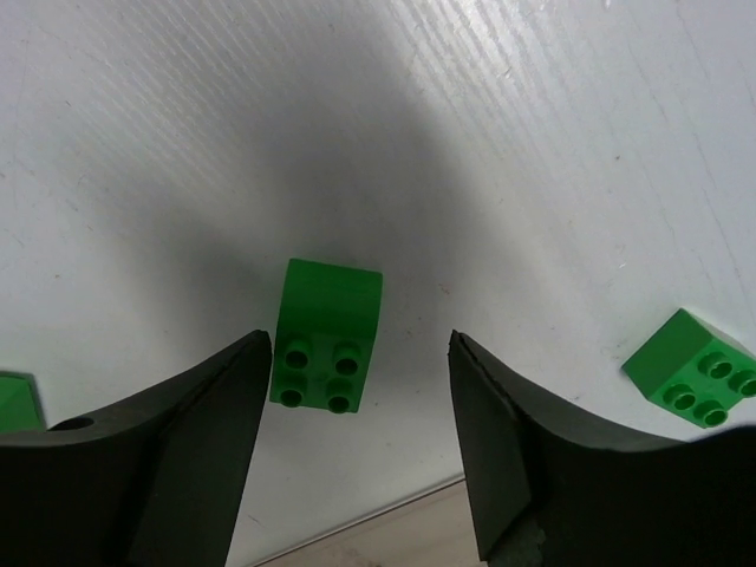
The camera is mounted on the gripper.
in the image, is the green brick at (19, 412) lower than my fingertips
yes

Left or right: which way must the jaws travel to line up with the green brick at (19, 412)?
left

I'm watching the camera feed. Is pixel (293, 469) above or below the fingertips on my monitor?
below

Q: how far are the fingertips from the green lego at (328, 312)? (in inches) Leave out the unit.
0.6

